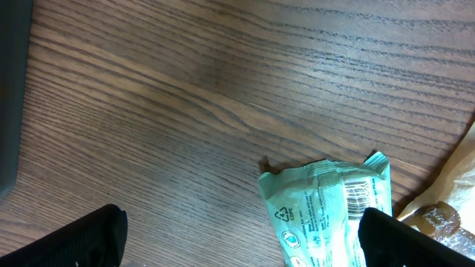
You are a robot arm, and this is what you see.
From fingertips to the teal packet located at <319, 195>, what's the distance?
Something like 7.2cm.
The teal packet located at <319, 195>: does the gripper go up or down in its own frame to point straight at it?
Move down.
